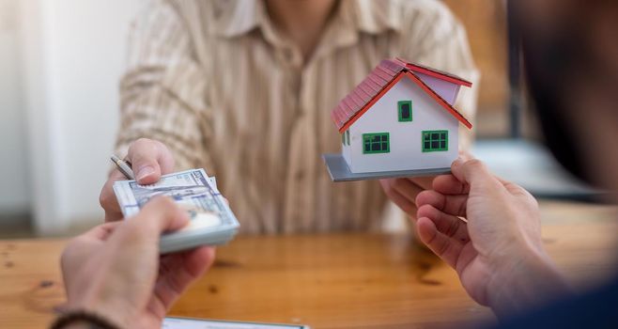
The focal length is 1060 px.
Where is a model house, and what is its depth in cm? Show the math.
Location: (398, 124)
Endpoints: (327, 165), (470, 83)
Size in pixels = sqrt((470 - 327)**2 + (165 - 83)**2) = 165 px
True size ~ 15.1 cm
Distance = focal length * true size / size in pixels = 1060 * 15.1 / 165 = 97.0 cm
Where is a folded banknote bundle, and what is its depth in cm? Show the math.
Location: (189, 199)
Endpoints: (114, 183), (238, 227)
Size in pixels = sqrt((238 - 114)**2 + (227 - 183)**2) = 132 px
True size ~ 10.4 cm
Distance = focal length * true size / size in pixels = 1060 * 10.4 / 132 = 83.5 cm
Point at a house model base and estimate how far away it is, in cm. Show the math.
Location: (349, 176)
Endpoints: (326, 167), (449, 173)
Size in pixels = sqrt((449 - 326)**2 + (173 - 167)**2) = 123 px
True size ~ 11.5 cm
Distance = focal length * true size / size in pixels = 1060 * 11.5 / 123 = 99.1 cm
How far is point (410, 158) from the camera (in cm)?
96.9
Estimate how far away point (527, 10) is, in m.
0.628
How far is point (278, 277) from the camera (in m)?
1.078
